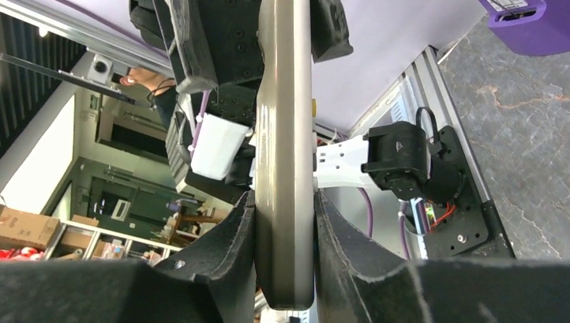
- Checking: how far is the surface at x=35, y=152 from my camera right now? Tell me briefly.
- Roughly 393.5cm.
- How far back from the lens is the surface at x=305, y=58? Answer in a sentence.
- I'd say 12.6cm.
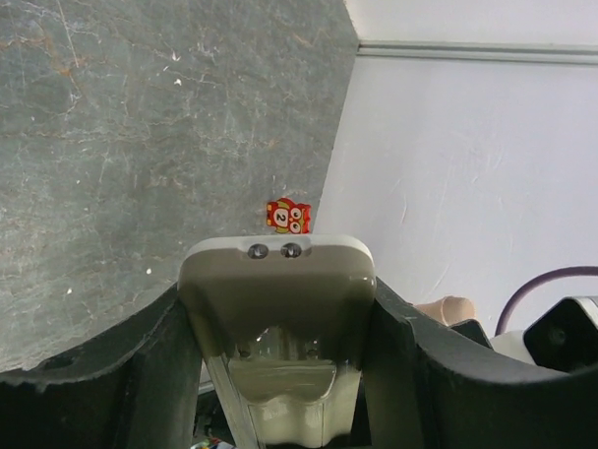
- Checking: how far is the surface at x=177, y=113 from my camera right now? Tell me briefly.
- Roughly 44.7cm.
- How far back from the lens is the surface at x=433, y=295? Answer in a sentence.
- I'd say 85.0cm.
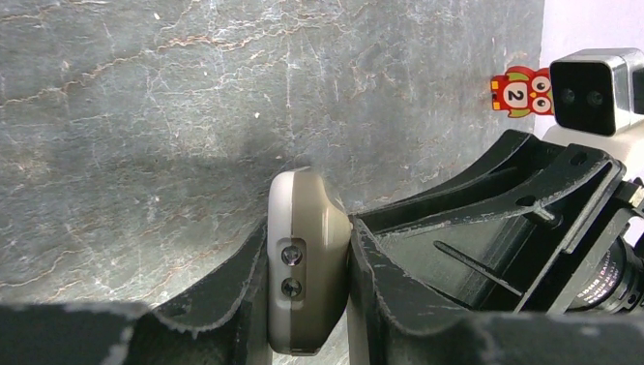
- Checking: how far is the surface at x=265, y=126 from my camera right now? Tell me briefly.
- Roughly 20.7cm.
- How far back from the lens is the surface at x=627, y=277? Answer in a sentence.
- I'd say 22.7cm.
